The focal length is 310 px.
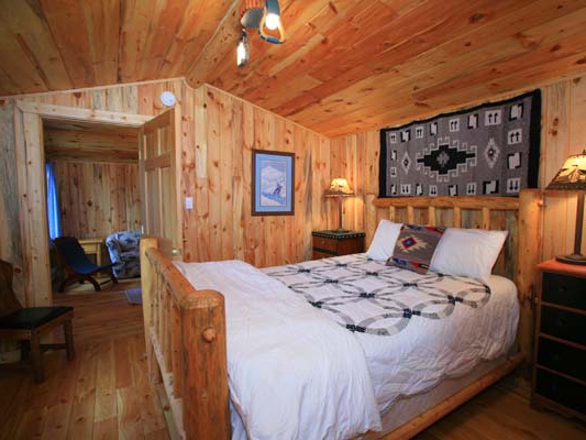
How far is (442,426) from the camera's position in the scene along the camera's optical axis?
171 centimetres

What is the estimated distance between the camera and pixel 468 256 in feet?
7.05

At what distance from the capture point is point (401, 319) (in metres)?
1.49

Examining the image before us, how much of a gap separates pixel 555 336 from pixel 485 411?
2.02 ft

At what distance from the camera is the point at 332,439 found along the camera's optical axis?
42.5 inches

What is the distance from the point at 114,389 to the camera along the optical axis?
7.18 ft

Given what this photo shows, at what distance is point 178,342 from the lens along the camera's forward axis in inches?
51.8

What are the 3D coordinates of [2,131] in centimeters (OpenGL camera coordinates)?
(-228, 70, -254)

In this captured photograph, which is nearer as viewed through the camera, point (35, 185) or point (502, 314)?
point (502, 314)

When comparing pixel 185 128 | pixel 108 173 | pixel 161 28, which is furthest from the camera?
pixel 108 173

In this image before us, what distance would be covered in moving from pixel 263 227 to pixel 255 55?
1885 millimetres

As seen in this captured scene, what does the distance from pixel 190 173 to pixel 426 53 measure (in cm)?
242

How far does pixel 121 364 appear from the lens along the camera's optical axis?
251cm

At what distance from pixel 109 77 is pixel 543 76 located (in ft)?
11.0

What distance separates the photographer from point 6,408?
2.01 m

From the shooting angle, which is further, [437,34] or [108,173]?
[108,173]

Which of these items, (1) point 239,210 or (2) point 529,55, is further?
(1) point 239,210

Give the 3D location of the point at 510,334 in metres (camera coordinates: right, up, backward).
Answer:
(1.41, -0.74, -1.93)

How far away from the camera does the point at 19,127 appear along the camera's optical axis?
2.58m

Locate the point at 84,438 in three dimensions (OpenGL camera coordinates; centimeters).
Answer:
(-115, -120, -176)

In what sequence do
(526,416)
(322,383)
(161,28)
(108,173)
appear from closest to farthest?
(322,383) < (526,416) < (161,28) < (108,173)

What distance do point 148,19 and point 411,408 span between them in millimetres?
2649

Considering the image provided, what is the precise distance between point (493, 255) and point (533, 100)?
114cm
